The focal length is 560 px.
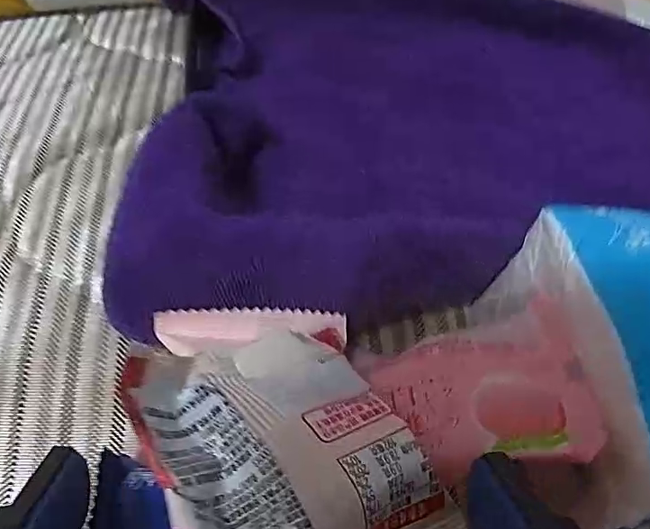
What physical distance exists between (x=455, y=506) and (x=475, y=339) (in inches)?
1.62

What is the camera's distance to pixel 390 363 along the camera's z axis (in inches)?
5.54

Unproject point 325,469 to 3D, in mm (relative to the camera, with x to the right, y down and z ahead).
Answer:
(1, 40, 103)

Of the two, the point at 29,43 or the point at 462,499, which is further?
the point at 29,43

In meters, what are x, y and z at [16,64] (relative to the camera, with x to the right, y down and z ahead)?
(-0.160, -0.110, 0.247)

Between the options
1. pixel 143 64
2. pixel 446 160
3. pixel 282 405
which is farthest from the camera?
pixel 143 64

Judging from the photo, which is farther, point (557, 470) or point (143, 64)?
point (143, 64)

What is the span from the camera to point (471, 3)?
30.1cm

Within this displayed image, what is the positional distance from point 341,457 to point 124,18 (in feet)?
0.924

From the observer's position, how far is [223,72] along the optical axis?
22.7cm

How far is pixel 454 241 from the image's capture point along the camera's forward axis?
0.159 metres

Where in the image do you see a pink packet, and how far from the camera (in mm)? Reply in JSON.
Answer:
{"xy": [464, 407], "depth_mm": 121}

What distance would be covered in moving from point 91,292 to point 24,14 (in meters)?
0.217

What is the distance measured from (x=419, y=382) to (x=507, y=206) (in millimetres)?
112

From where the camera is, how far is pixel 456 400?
123mm

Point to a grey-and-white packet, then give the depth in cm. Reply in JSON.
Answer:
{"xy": [293, 506], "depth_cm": 9.6}

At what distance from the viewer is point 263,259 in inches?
5.84

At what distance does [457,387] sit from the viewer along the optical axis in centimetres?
12.5

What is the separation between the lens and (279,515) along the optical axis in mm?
95
